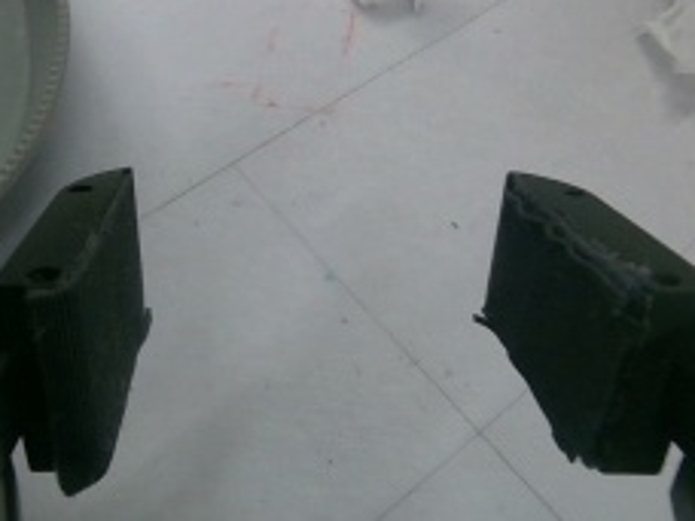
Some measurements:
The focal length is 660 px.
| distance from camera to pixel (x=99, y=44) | 19.6 centimeters. |
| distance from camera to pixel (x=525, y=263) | 10.0 centimeters. |
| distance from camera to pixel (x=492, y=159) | 18.8 centimeters. |
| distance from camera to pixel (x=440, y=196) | 18.0 centimeters. |
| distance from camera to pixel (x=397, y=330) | 16.0 centimeters. |
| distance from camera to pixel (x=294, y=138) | 18.5 centimeters. |
